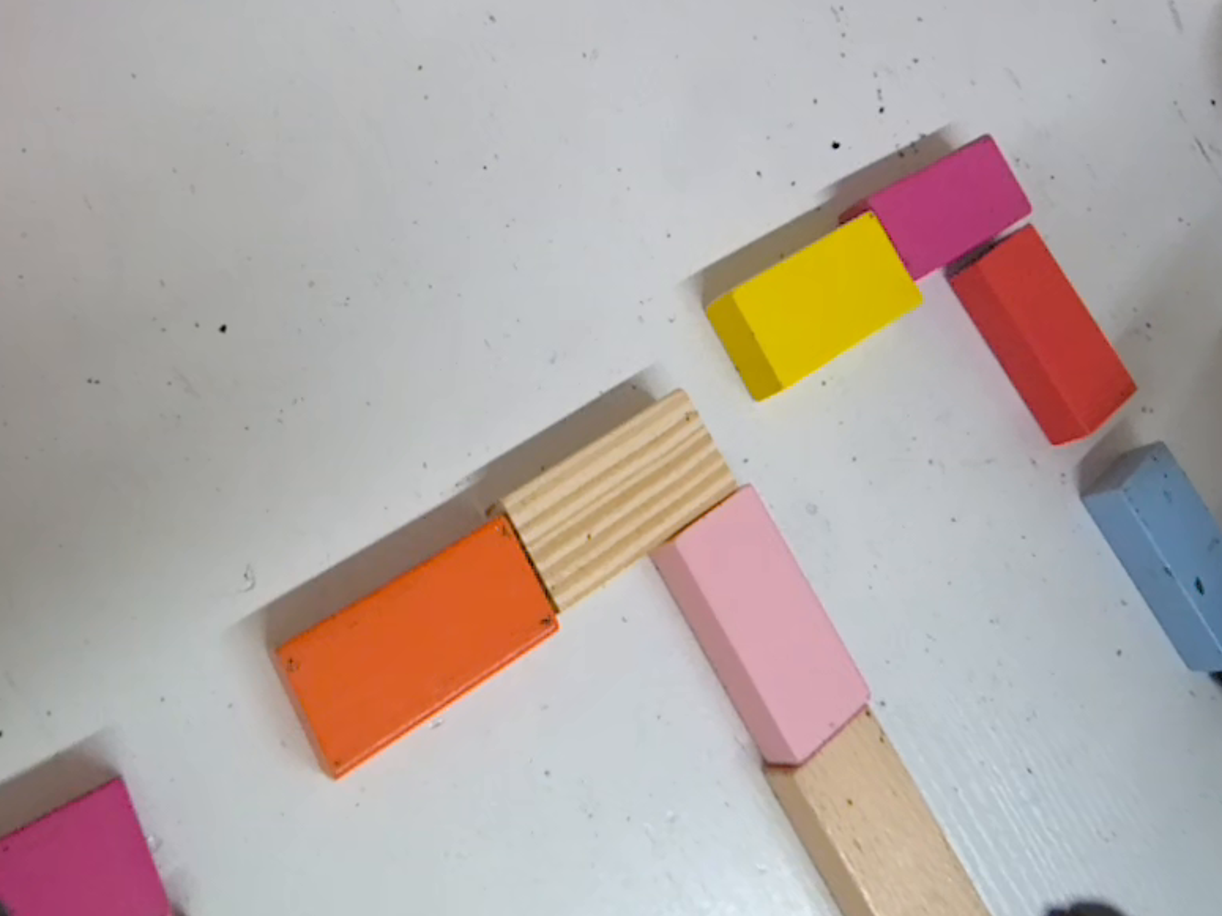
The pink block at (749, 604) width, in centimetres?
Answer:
3.2 cm
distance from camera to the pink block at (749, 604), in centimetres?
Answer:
26.5 cm
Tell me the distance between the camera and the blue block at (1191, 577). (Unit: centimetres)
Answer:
32.1 cm
